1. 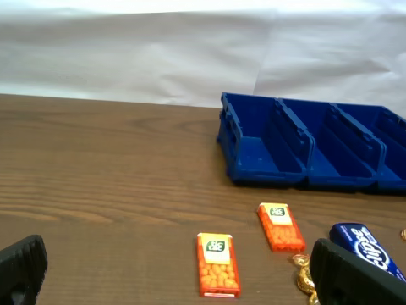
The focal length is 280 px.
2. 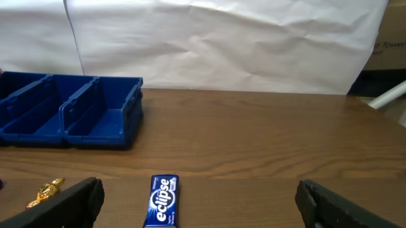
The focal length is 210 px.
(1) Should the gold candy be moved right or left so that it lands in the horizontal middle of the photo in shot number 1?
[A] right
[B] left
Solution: [B]
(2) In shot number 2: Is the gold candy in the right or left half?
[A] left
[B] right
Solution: [A]
